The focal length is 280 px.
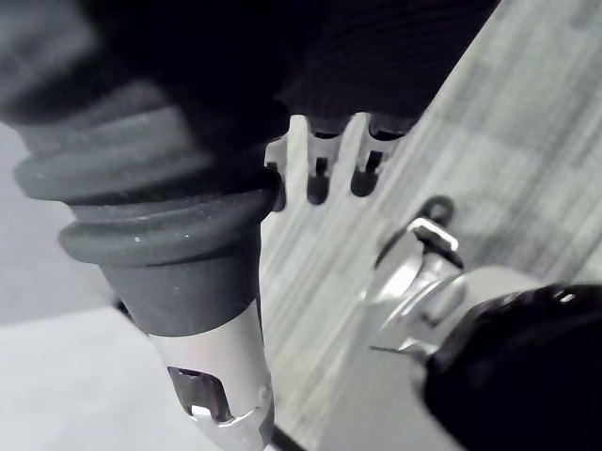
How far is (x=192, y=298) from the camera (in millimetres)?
61

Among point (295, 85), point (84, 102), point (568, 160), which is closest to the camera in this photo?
point (84, 102)

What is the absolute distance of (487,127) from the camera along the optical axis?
0.509m

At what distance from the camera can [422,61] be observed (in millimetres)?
74

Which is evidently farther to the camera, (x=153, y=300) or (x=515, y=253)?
(x=515, y=253)

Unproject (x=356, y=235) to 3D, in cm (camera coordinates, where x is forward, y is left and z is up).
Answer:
(60.0, -13.5, 0.4)

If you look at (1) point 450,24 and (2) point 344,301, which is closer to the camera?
(1) point 450,24

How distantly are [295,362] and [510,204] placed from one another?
0.547 meters

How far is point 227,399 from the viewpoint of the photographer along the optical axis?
79 millimetres

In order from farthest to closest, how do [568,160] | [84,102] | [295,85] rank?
1. [568,160]
2. [295,85]
3. [84,102]

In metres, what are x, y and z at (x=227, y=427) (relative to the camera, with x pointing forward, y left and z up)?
(0.083, 0.020, -0.057)

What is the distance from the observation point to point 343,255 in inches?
24.11

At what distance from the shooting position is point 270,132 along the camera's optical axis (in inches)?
2.15

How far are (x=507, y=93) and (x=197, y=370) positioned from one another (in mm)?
656

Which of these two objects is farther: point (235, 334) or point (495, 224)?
point (495, 224)

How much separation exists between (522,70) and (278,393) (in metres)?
0.825

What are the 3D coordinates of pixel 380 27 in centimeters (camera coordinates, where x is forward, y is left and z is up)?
(6.1, -1.9, 4.6)

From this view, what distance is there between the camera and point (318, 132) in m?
0.141

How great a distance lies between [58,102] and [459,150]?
61.2 cm

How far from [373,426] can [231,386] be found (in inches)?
5.56

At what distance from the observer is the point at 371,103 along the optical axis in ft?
0.298

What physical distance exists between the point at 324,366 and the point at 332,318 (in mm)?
114

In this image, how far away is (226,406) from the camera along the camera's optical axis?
0.080 metres
